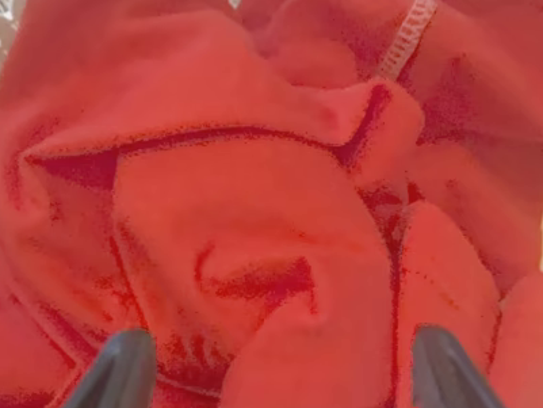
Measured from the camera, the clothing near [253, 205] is five inches away.
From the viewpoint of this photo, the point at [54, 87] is six inches away.
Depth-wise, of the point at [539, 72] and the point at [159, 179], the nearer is the point at [159, 179].
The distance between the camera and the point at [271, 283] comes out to five inches.
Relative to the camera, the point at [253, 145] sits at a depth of six inches.
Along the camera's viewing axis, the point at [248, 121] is five inches out.
